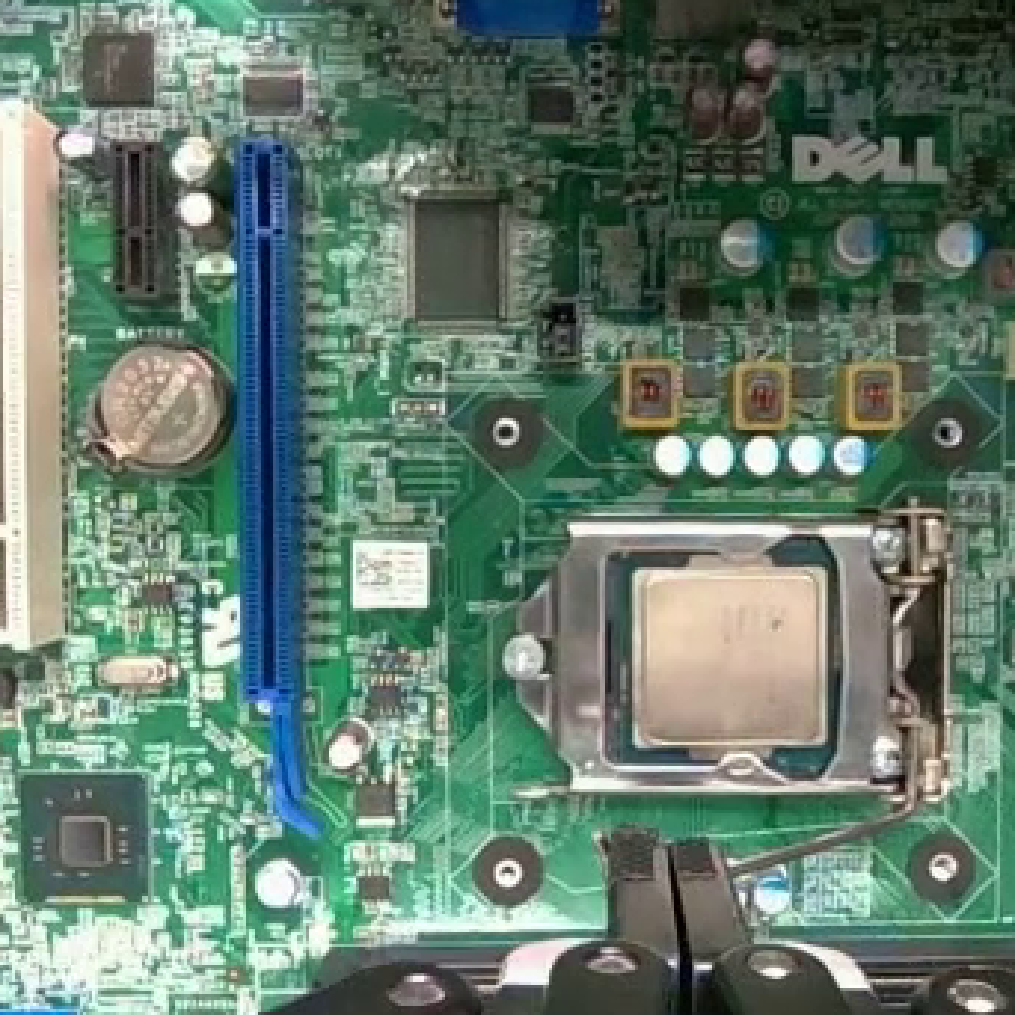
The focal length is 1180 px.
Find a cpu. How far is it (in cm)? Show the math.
Location: (731, 657)
Opposite edges: (633, 654), (829, 654)
Size in pixels = 829 - 633 = 196 px
Physical size ≈ 3.3 cm
Distance = focal length × physical size / size in pixels = 1180 × 3.3 / 196 = 19.9 cm
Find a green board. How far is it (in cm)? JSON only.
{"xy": [440, 372], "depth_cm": 19.9}
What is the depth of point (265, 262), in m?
0.191
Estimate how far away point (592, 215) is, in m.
0.199
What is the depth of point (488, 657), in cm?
20.1
